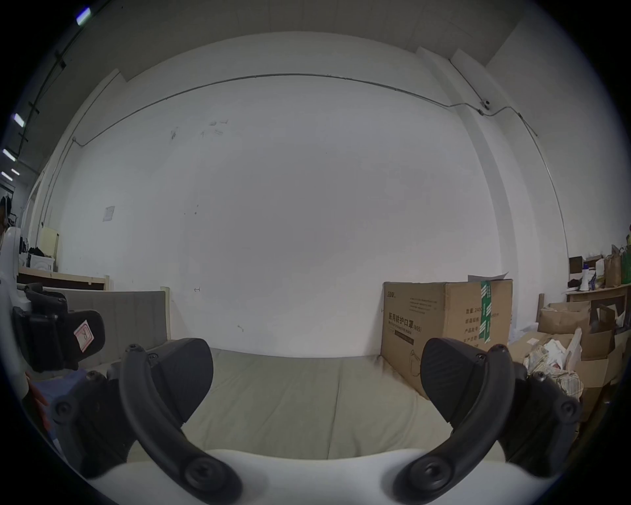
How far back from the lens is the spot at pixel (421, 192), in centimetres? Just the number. 130.9
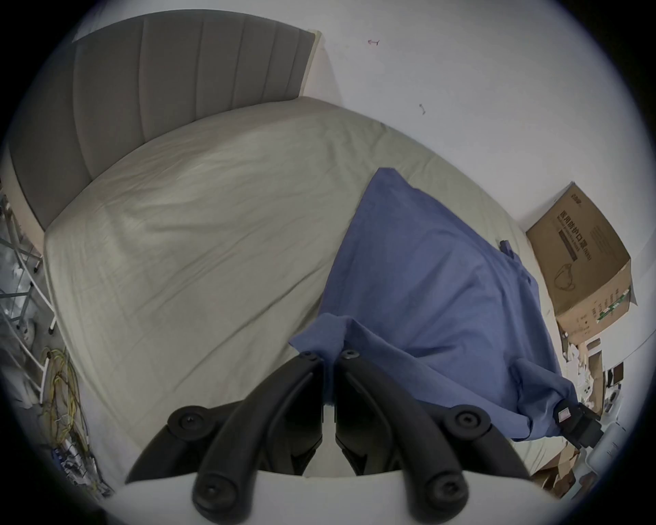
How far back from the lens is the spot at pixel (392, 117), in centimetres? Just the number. 72.5
